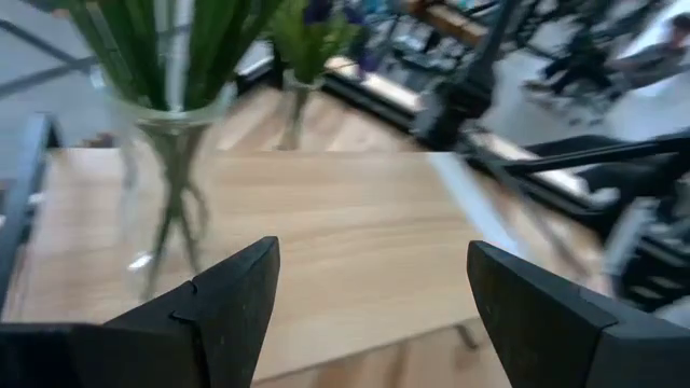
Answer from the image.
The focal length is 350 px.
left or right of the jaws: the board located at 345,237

Left

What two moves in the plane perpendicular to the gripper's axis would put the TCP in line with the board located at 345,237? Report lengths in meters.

0.012 meters left, then 0.078 meters down

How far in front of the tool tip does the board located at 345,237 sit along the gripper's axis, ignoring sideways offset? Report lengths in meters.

0.170 meters

